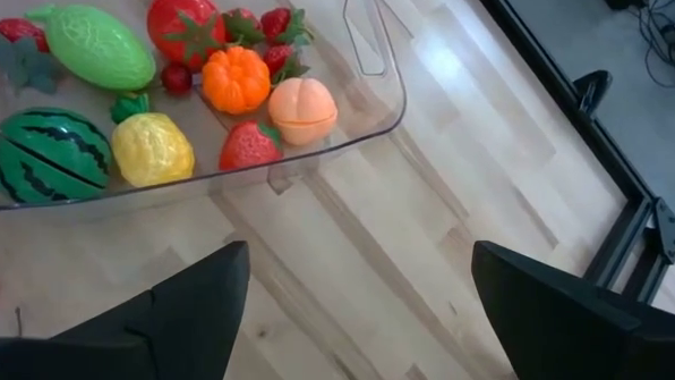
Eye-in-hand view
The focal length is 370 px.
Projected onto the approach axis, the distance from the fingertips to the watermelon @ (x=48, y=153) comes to 10.1 cm.
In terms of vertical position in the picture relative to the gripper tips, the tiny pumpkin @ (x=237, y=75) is further up.
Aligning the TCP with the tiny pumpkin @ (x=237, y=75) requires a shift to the left.
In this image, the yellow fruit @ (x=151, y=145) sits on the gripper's left.
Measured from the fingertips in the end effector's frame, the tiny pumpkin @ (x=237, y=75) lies 8.6 cm to the left, 4.2 cm up and 19.3 cm forward.
